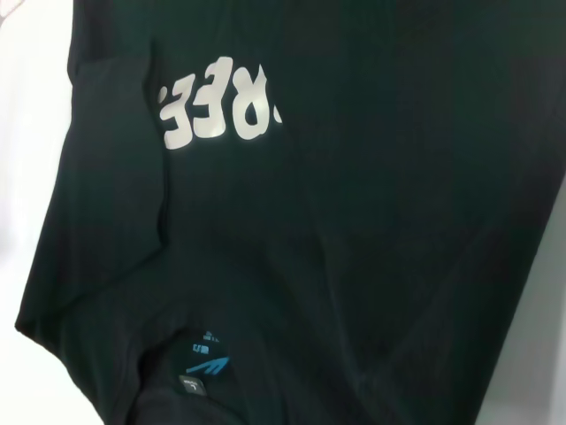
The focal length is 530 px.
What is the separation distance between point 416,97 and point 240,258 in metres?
0.14

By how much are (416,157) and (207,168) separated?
161 mm

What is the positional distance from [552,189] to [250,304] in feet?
0.58

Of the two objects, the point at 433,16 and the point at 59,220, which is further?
the point at 59,220

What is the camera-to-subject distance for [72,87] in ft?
1.65

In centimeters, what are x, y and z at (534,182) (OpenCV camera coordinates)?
(9.6, -1.2, 21.1)

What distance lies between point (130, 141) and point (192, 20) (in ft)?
0.35

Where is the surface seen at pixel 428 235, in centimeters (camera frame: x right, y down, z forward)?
(6.3, 1.0, 24.1)

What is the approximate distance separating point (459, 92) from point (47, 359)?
44.4cm

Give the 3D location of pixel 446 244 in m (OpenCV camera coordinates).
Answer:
(0.069, 0.014, 0.236)

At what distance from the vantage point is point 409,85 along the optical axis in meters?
0.26

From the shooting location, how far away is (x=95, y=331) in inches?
17.04

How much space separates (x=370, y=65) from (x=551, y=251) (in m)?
0.13

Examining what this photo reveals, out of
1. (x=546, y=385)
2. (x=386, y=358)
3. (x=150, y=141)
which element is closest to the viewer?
(x=546, y=385)

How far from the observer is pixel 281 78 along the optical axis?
12.60 inches

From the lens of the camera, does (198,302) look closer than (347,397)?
No

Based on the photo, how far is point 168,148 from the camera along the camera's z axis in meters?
0.40

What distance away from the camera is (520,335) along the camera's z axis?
0.21 meters

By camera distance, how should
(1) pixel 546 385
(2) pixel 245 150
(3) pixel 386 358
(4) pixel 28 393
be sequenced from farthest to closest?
(4) pixel 28 393 → (2) pixel 245 150 → (3) pixel 386 358 → (1) pixel 546 385

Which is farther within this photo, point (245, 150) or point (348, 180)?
point (245, 150)

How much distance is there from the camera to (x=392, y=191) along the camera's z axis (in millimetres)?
255

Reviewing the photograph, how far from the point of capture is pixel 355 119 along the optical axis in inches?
10.97

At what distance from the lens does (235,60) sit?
13.86 inches
